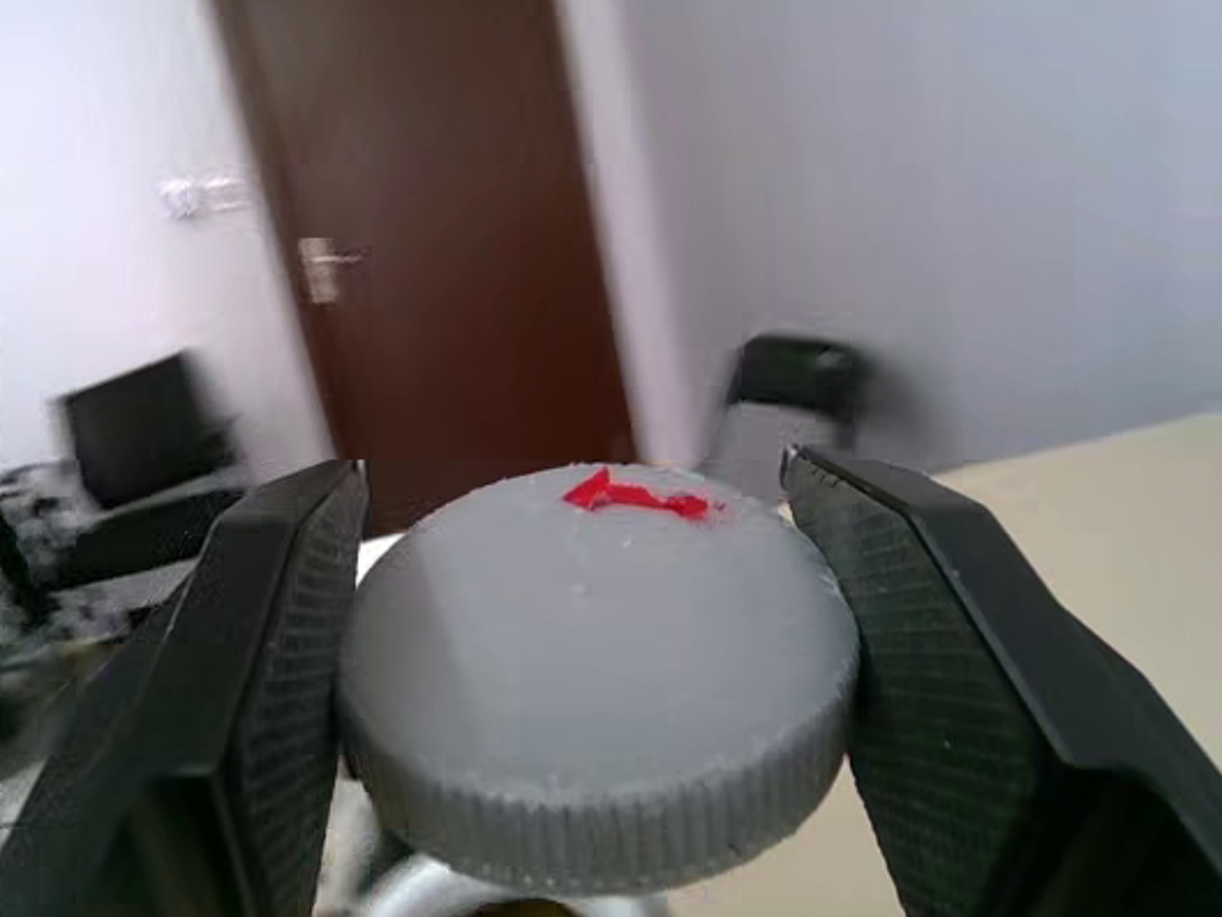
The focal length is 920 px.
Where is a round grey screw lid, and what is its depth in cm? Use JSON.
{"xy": [594, 701], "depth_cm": 7.6}
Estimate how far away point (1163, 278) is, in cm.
88.1
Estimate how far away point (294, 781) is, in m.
0.070
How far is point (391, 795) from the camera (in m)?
0.075
